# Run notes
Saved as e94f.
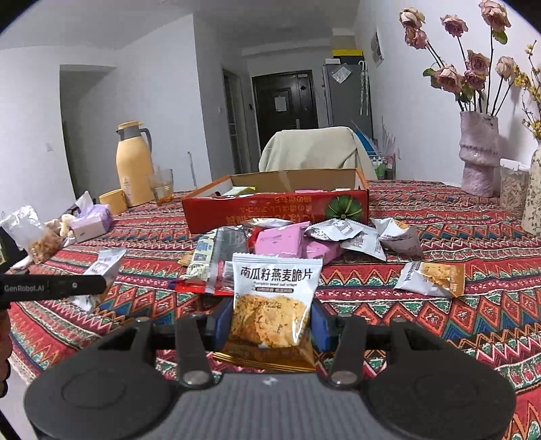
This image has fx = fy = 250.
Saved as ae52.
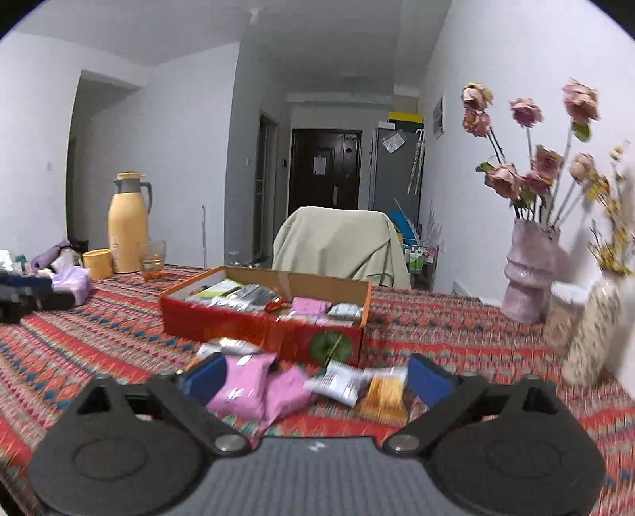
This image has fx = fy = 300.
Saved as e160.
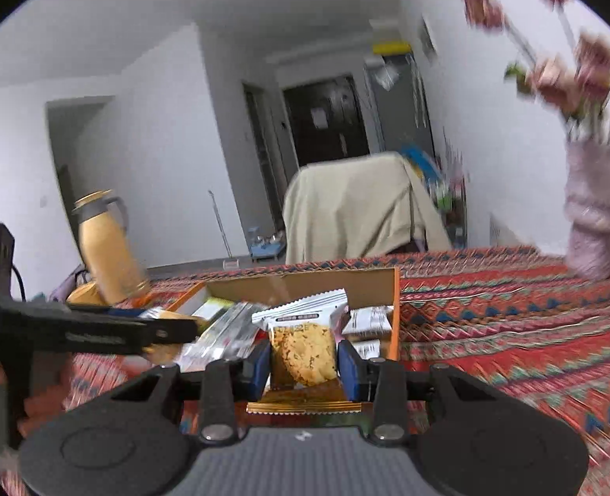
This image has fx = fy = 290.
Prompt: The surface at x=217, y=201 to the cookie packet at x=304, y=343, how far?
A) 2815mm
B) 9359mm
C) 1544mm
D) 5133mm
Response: A)

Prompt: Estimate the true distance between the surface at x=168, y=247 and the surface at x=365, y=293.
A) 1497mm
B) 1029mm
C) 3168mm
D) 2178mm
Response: C)

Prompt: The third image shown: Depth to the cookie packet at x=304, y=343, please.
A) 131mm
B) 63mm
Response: A)

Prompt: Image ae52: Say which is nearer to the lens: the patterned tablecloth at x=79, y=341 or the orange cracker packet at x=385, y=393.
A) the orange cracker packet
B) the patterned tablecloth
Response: A)

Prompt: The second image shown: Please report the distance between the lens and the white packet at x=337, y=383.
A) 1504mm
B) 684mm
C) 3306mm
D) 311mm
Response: D)

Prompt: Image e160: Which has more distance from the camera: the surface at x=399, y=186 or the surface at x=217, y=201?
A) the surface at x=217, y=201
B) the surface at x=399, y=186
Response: A)

